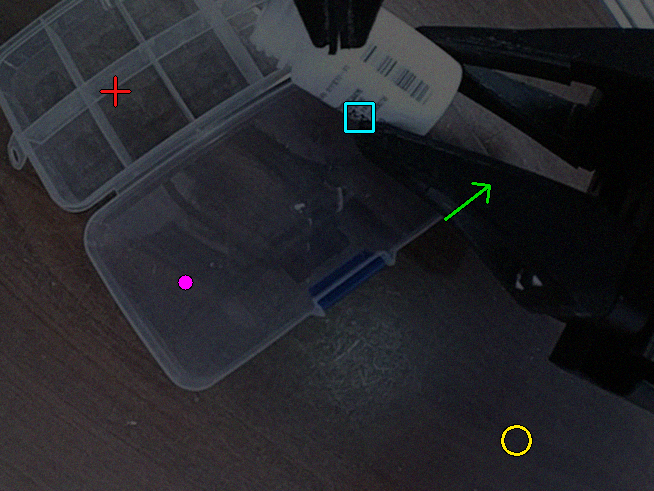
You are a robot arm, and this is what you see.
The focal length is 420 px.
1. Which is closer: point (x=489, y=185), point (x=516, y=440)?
Point (x=489, y=185).
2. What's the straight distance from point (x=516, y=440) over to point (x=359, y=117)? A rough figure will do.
189 mm.
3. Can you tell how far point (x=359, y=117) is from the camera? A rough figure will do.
113 mm.
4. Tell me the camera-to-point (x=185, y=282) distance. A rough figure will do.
143 mm.
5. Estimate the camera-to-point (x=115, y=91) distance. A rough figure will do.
128 mm.
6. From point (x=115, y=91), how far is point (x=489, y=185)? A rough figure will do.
124 mm.
